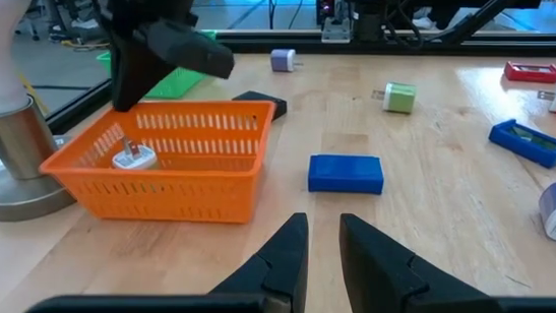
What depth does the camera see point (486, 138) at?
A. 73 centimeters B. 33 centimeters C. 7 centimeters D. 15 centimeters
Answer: B.
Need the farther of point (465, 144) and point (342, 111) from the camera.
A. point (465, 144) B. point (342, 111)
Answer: B.
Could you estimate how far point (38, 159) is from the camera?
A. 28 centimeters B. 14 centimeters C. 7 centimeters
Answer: A.
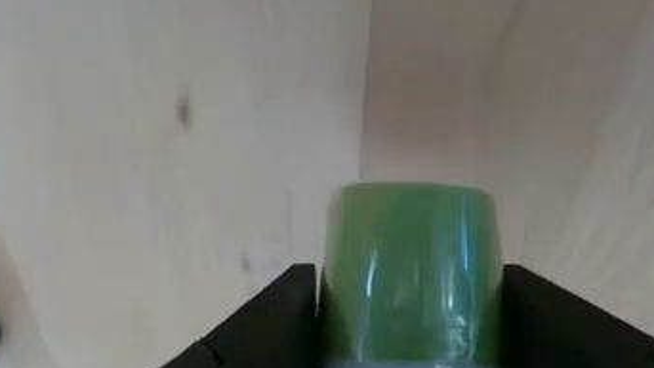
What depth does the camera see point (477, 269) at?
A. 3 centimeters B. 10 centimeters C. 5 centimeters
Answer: B.
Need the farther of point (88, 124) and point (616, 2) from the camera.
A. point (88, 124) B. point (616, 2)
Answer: A.
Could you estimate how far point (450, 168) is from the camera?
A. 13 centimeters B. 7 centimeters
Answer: A.
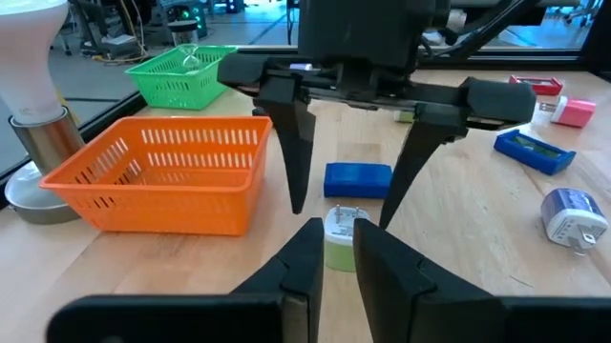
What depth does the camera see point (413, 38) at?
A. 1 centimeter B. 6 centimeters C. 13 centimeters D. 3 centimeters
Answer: C.
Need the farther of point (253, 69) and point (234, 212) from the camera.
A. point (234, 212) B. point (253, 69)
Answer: A.
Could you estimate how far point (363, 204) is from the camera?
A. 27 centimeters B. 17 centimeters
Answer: A.
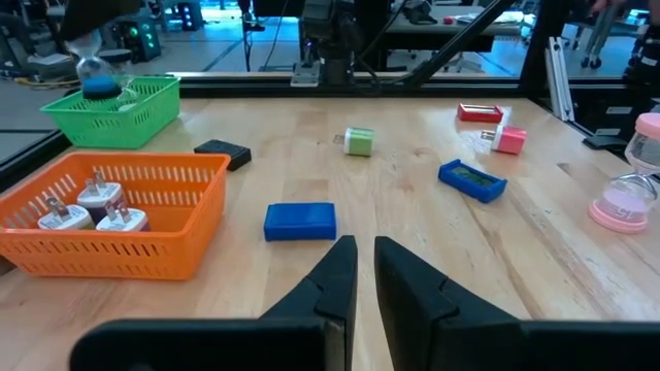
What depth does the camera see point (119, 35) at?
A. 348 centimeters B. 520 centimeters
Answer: A.
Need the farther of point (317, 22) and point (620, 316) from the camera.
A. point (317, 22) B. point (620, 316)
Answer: A.
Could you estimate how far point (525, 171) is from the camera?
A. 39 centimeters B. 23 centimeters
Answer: A.
